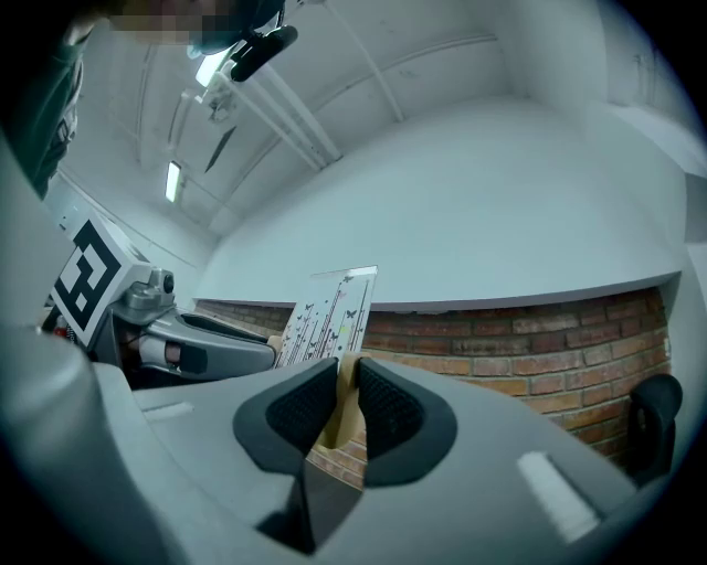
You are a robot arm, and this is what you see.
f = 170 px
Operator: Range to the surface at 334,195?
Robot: 0.996 meters or so.
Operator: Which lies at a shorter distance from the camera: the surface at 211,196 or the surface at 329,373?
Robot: The surface at 329,373 is nearer the lens.
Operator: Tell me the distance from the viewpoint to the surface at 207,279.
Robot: Looks like 2.421 meters.
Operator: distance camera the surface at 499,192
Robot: I'd estimate 0.419 meters.
